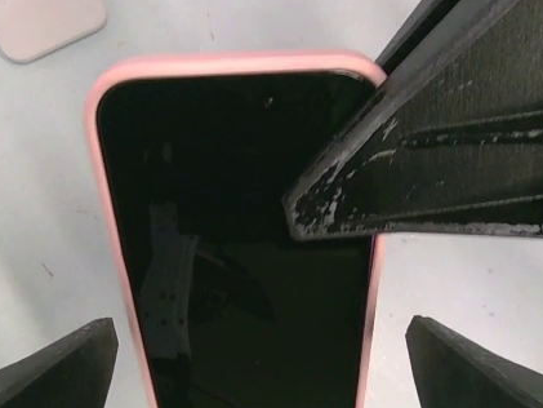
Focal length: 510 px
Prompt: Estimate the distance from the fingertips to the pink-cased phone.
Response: 2.9 in

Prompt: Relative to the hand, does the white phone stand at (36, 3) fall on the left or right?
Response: left

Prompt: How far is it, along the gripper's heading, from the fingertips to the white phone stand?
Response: 9.1 in

